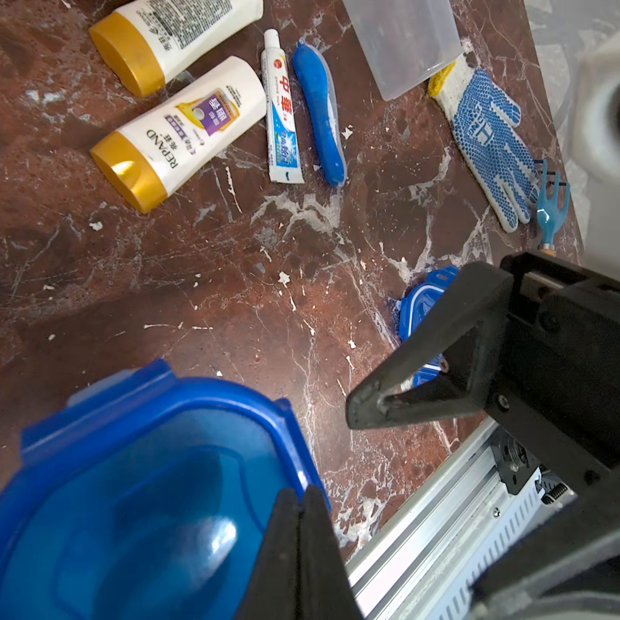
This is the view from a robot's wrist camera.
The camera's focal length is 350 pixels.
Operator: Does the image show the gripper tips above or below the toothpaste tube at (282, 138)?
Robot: The gripper tips appear below the toothpaste tube at (282, 138) in the image.
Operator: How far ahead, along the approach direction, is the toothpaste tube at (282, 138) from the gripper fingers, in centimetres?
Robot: 23.0cm or so.
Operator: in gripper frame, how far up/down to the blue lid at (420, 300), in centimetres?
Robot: You'd move 5.8cm down.
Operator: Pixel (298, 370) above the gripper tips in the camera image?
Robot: Yes.
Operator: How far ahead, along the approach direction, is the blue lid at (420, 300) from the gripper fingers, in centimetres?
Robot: 24.4cm or so.
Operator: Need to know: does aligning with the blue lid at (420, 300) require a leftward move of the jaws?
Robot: No
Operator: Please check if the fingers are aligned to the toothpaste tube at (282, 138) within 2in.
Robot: No
